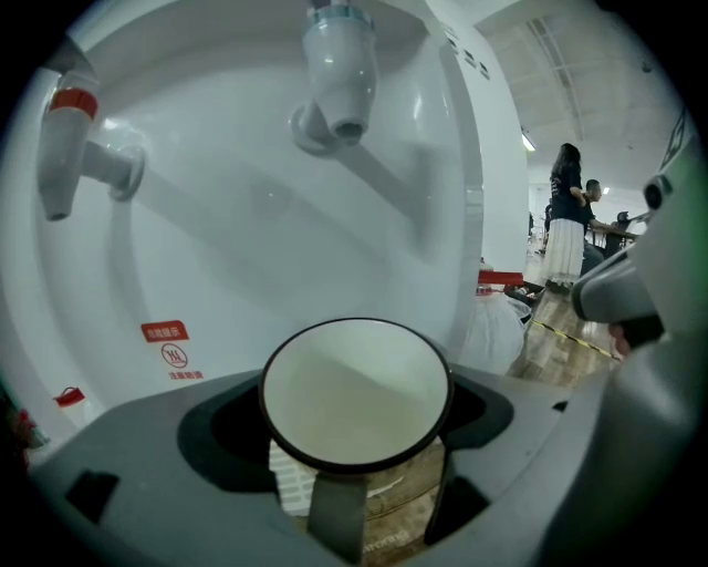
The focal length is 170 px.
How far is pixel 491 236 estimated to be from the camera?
528 mm

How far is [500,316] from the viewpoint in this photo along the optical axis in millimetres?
282

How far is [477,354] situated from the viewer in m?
0.265

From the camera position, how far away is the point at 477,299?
0.303 metres

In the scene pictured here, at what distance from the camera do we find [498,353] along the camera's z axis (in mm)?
255

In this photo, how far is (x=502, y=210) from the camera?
503 mm

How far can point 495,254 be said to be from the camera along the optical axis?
547 mm

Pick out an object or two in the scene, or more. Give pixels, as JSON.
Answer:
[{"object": "ribbed drip tray", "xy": [290, 485]}, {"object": "red tap", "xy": [63, 140]}, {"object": "blue-collared tap", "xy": [336, 70]}, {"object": "white cup", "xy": [357, 388]}]
